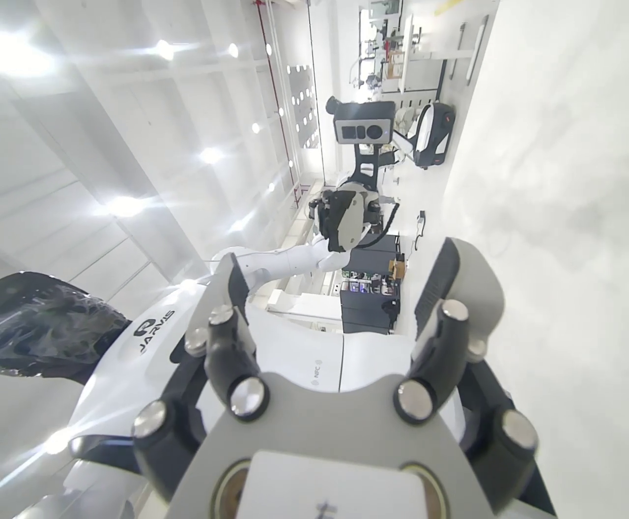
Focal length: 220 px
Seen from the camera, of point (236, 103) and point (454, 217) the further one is point (236, 103).
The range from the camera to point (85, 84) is 3.27m.
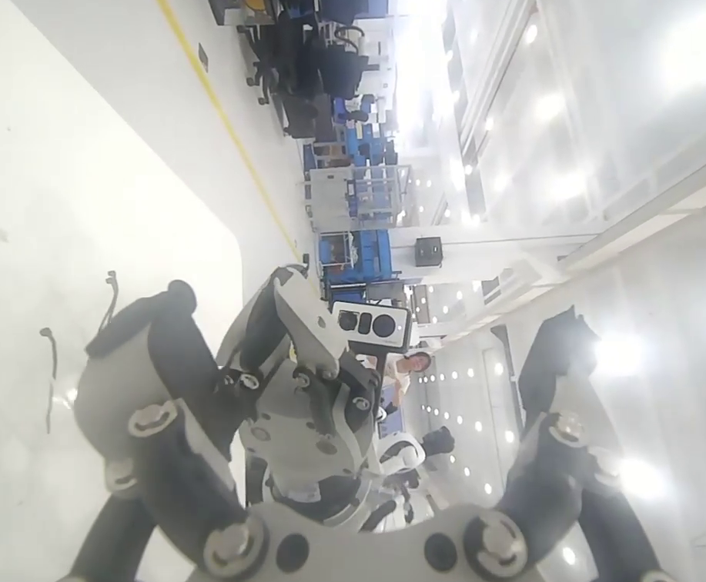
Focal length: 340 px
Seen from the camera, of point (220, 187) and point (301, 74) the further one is point (301, 74).
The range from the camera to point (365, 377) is 0.17m.
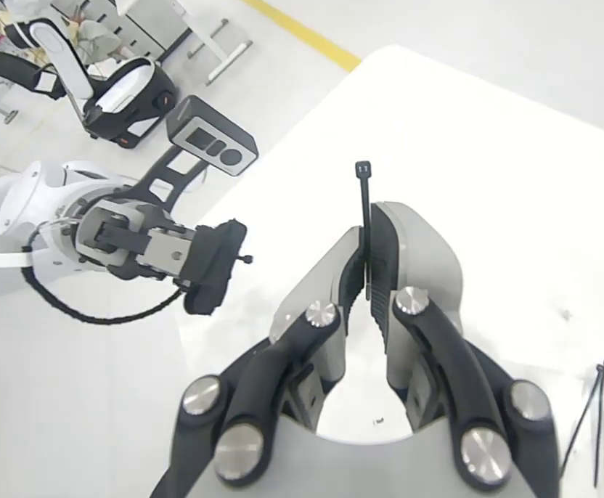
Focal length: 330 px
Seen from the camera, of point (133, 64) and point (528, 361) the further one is point (133, 64).
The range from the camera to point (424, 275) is 0.09m.
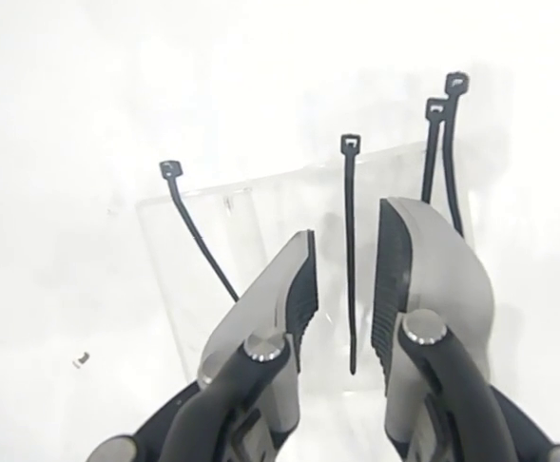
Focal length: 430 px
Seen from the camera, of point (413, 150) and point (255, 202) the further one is point (255, 202).
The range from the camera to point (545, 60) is 0.11m.
